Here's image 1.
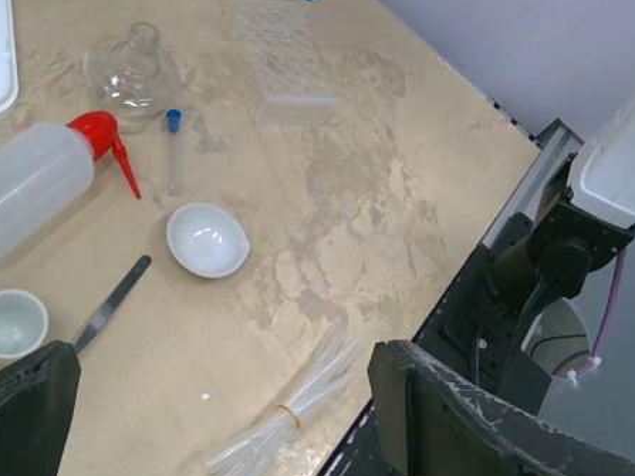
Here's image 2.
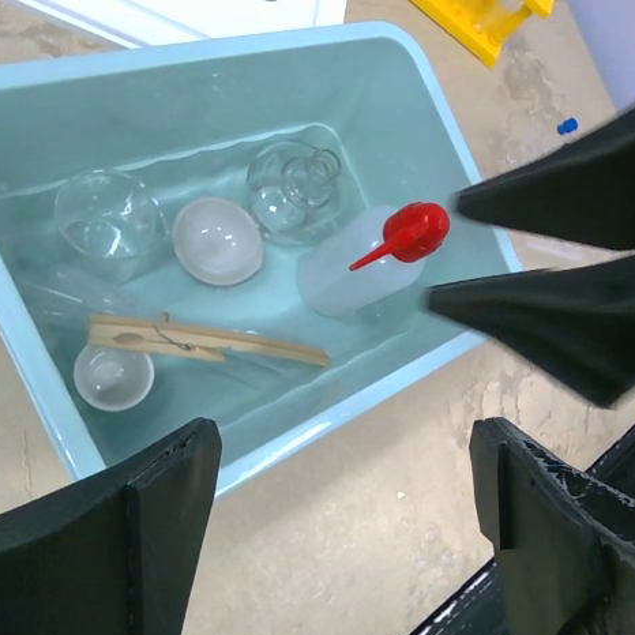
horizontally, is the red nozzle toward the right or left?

right

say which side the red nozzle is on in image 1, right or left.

left

